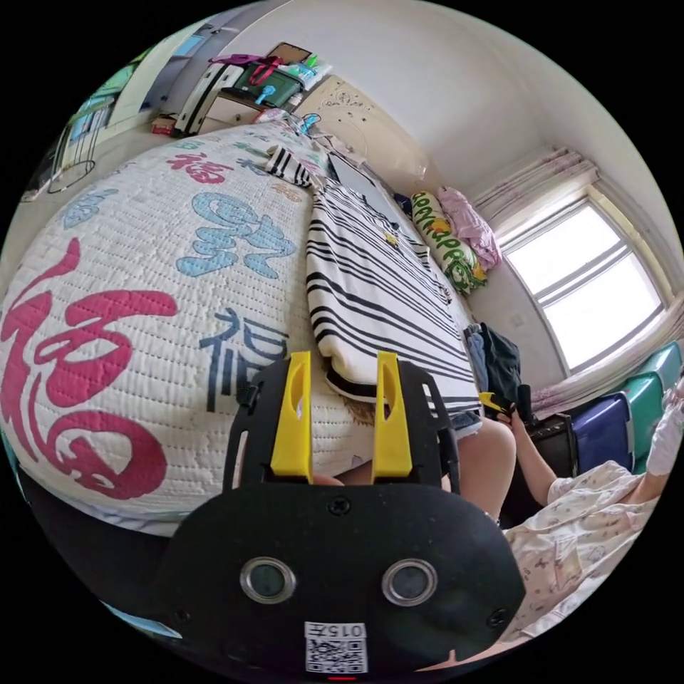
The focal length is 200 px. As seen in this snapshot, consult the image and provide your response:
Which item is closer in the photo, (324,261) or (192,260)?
(192,260)

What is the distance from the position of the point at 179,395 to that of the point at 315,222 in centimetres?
42.0

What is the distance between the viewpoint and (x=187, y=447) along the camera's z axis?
12.3 cm

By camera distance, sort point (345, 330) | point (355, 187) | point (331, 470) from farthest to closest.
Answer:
point (355, 187)
point (345, 330)
point (331, 470)

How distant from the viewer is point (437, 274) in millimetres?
1327

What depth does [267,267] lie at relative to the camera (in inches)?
10.73

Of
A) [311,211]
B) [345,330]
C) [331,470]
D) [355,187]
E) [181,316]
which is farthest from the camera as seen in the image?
[355,187]

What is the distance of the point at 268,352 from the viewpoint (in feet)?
0.71

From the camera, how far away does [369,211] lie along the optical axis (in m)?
0.74

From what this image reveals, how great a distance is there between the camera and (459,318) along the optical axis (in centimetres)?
118.6

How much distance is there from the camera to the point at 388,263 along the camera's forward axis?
1.897ft

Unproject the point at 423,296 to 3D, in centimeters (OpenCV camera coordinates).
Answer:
(27.9, -18.6, 67.0)

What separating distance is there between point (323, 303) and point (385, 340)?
0.484 feet

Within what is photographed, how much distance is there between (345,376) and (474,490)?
37.4cm

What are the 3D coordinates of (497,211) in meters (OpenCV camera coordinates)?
(2.008, -1.812, 1.792)

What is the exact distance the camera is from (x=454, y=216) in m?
1.67

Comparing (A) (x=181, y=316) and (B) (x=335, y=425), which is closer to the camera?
(A) (x=181, y=316)

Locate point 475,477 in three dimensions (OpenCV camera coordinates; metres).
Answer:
(0.269, 0.264, 0.311)

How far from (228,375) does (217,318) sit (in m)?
0.07

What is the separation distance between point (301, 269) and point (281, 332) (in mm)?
142

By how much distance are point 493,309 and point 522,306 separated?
13.69 inches

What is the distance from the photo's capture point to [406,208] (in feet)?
6.84

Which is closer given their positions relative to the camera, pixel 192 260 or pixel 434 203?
pixel 192 260
